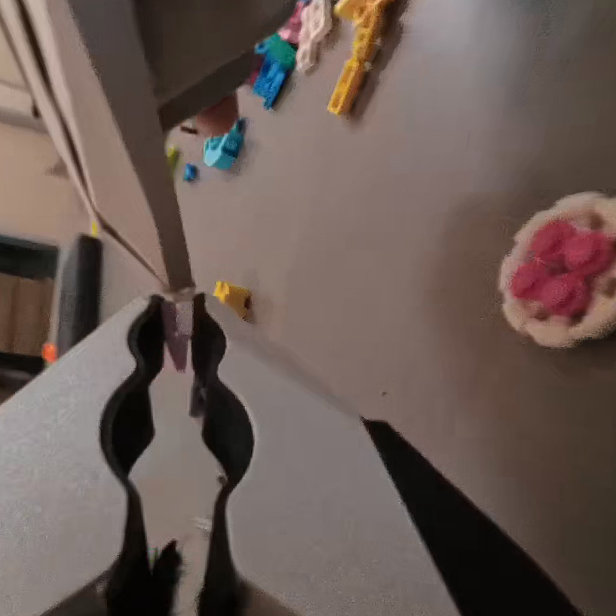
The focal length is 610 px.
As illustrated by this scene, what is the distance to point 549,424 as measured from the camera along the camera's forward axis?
13.1cm

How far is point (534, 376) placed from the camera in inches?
5.39

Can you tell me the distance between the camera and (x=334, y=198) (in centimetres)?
21.3

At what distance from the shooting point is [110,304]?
1.436 ft
